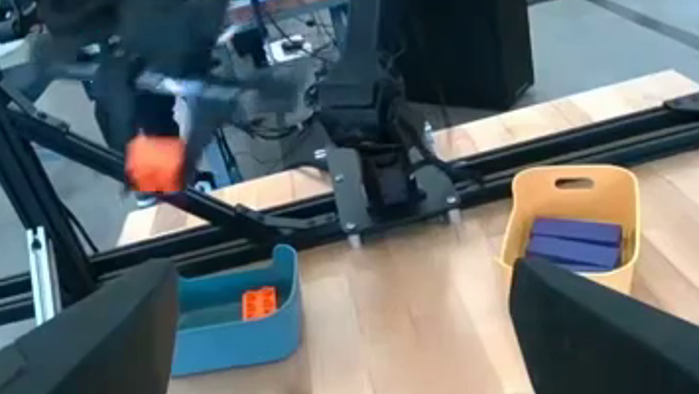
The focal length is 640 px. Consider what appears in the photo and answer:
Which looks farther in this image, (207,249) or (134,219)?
(134,219)

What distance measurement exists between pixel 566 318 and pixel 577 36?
3.347 m

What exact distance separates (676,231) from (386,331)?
271 mm

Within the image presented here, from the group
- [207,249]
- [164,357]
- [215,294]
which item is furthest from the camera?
[207,249]

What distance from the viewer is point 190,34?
38.5cm

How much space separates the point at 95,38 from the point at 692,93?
0.641m

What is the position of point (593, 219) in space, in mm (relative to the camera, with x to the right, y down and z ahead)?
(219, 20, 595)

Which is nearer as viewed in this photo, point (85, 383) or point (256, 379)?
point (85, 383)

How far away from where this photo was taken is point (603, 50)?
2.949 metres

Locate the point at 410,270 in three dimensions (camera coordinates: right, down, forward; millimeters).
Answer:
(56, 70, 616)

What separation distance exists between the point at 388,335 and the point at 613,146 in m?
0.337

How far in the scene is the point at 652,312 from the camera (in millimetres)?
88

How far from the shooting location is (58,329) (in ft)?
0.242

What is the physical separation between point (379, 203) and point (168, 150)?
30.4 cm

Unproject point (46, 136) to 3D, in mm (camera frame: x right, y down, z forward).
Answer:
(-294, -58, 590)

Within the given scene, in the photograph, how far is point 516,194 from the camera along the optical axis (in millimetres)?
603

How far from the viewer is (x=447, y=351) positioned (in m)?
0.520

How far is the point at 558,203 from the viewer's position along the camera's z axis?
23.86 inches

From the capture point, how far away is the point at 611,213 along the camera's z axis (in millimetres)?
583

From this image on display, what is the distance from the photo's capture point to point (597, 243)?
56.2 cm

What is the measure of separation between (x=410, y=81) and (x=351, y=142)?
2.173m

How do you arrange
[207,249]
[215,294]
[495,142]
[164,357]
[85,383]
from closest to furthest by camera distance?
1. [85,383]
2. [164,357]
3. [215,294]
4. [207,249]
5. [495,142]

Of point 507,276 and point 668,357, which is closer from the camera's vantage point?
point 668,357
